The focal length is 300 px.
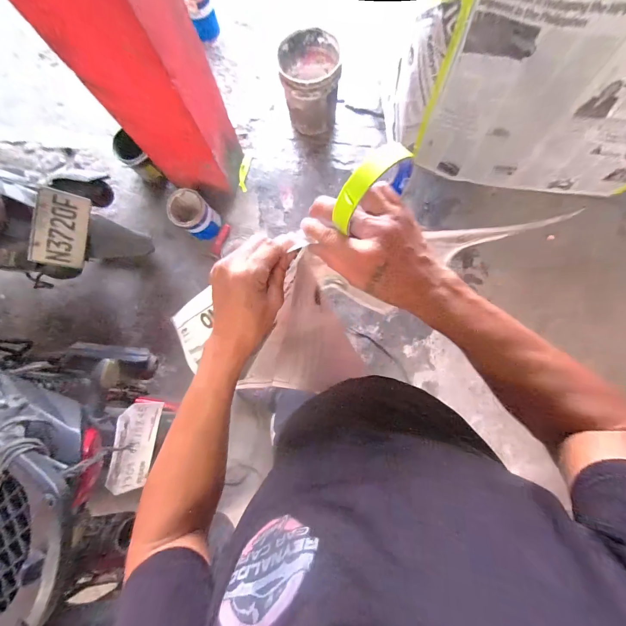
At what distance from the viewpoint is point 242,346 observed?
0.328 metres

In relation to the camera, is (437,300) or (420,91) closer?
(437,300)

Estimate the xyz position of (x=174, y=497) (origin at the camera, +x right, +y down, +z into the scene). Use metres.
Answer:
(-0.149, 0.198, 0.325)

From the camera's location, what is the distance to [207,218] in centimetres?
131.1

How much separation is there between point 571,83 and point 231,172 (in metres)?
1.214

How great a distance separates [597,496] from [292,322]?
462 mm

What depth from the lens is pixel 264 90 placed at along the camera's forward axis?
1553mm

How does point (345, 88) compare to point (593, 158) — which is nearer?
point (593, 158)

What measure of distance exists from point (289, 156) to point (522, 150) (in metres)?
1.009

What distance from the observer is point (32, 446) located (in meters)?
0.421

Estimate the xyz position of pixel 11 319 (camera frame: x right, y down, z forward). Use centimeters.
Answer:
(-138.8, 3.1, 139.0)

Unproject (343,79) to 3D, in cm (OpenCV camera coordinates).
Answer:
(14.9, -113.6, 146.5)

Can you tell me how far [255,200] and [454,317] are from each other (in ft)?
4.371

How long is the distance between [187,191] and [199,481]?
123.1 cm

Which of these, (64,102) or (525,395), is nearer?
(525,395)

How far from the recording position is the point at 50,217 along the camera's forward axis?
90.0 cm

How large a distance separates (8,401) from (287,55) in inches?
60.47

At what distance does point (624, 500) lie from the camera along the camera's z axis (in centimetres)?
22.6

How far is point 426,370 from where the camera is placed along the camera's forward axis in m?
1.372

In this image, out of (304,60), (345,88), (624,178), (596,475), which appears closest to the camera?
(596,475)

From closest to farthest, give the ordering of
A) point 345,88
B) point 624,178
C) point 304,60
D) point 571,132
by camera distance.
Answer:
point 571,132 < point 624,178 < point 304,60 < point 345,88

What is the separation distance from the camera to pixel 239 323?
314 mm

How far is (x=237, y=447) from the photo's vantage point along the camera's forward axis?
48.05 inches
